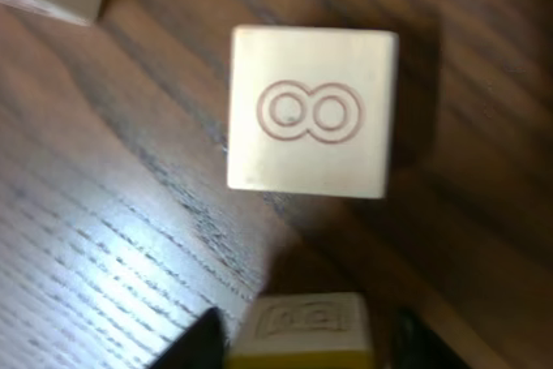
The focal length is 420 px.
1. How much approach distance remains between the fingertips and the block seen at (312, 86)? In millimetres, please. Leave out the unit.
5
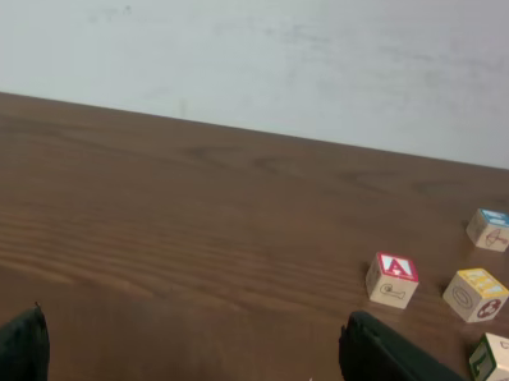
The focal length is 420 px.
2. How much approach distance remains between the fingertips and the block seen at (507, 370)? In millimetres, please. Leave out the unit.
114
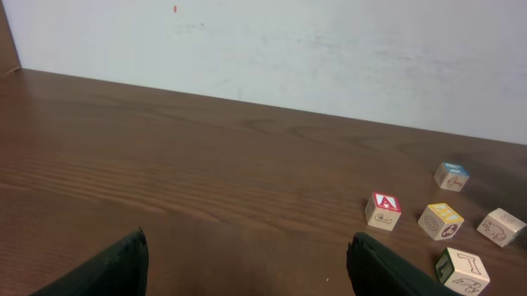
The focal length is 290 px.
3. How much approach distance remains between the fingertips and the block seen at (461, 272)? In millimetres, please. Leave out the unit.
114
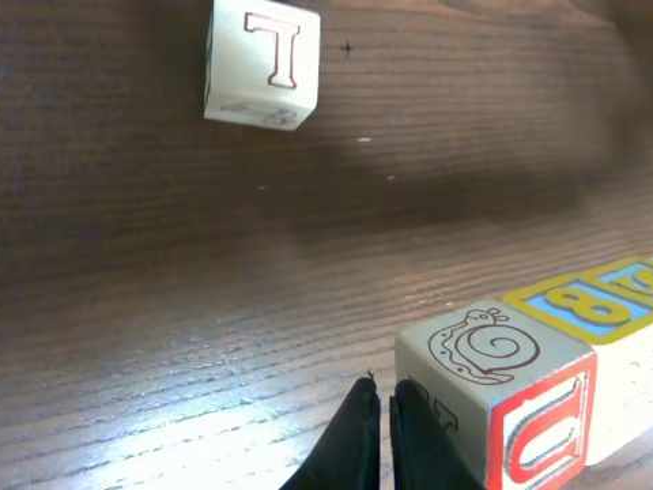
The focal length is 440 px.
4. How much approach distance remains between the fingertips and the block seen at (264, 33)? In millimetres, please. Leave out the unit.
69
